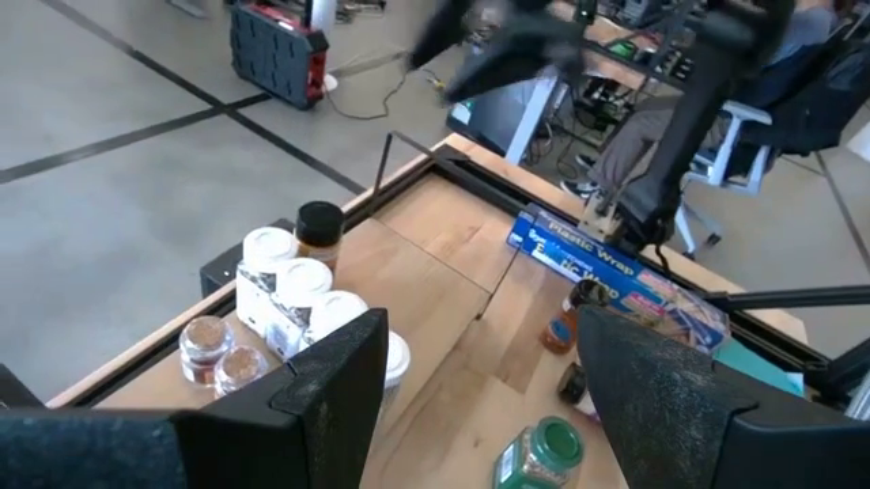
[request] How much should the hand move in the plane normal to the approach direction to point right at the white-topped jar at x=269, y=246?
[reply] Left by 6.1 inches and down by 2.8 inches
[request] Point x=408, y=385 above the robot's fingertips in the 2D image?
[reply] No
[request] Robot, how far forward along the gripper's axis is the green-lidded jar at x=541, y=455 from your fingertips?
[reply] 7.4 inches
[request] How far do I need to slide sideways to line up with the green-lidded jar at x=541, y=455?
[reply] Right by 3.0 inches
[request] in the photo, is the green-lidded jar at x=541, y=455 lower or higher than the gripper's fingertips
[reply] Lower
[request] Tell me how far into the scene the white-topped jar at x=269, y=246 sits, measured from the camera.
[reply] 14.9 inches
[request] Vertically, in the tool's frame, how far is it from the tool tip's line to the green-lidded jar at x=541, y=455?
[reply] Down by 9.2 inches
